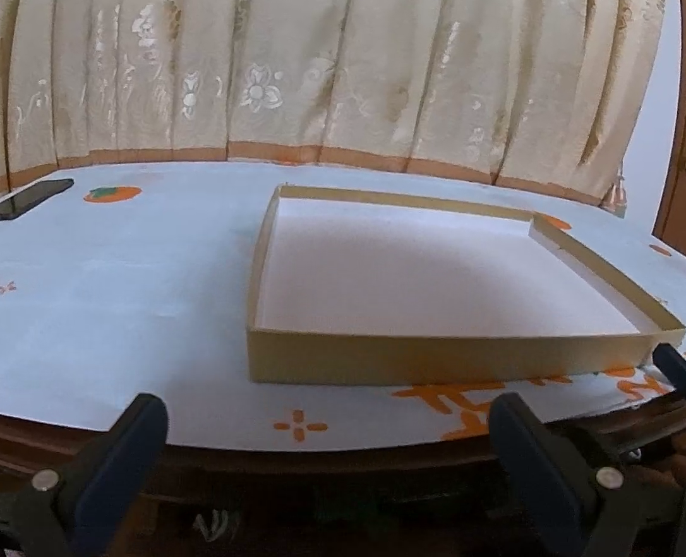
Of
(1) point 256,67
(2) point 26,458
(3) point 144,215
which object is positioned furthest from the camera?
(1) point 256,67

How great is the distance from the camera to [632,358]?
203 mm

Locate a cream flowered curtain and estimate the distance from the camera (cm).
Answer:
(275,45), 53.6 cm

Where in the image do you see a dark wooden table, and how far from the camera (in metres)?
(401,458), 0.144 metres

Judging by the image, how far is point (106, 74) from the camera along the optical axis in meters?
0.496

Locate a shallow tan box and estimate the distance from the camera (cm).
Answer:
(433, 360), 17.6 cm

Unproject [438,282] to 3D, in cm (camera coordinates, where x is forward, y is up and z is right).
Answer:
(28.9, -0.3, 7.3)

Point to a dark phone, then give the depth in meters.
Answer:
(25, 199), 0.373 meters

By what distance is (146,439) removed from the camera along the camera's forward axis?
0.088 m

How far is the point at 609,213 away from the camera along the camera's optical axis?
71.9cm

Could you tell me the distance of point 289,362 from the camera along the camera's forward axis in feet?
0.547

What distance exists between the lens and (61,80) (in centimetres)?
47.7

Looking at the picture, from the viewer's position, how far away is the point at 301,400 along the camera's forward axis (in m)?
0.164

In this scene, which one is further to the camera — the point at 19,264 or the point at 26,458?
the point at 19,264

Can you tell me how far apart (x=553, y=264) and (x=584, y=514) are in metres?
0.353

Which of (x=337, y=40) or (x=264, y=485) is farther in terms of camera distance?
(x=337, y=40)

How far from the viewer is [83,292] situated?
215 millimetres

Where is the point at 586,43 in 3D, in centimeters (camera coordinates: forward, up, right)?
(55.4, 47.2, 49.5)

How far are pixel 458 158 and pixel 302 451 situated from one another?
2.183 feet

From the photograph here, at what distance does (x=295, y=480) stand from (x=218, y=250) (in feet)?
0.682

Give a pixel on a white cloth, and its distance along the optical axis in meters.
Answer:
(98,310), 0.201 meters

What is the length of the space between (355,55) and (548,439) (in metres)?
0.631
